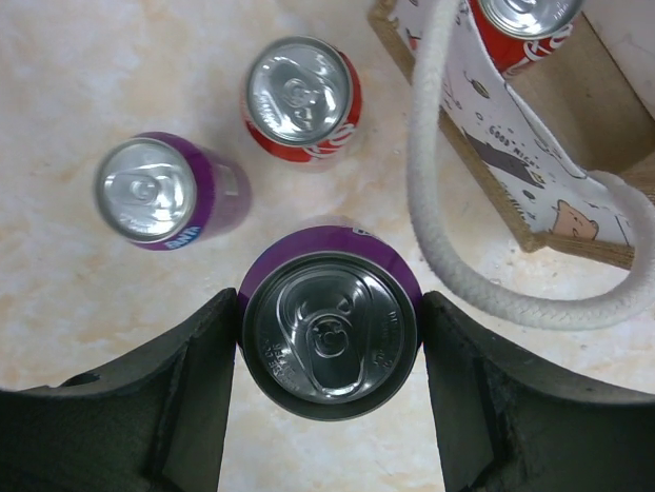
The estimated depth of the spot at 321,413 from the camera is 5.2 in.
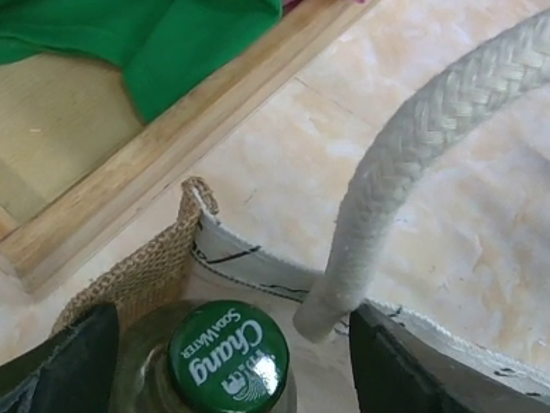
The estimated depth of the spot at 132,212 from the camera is 11.5 in.
